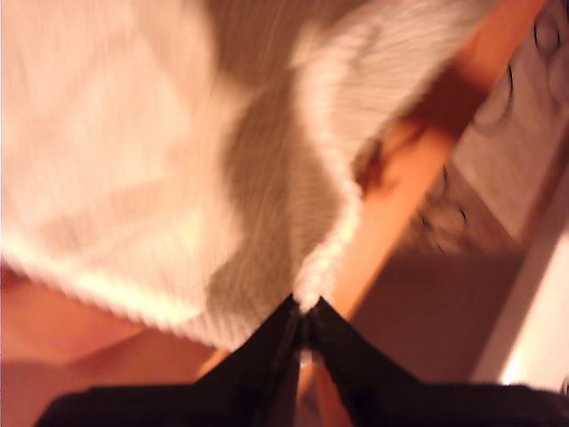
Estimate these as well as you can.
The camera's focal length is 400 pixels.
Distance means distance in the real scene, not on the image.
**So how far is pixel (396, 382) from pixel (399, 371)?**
0.5 centimeters

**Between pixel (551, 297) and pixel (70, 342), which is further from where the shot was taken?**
pixel (551, 297)

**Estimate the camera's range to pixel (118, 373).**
16.5 centimeters

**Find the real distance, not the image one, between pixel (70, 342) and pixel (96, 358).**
1.2 centimeters

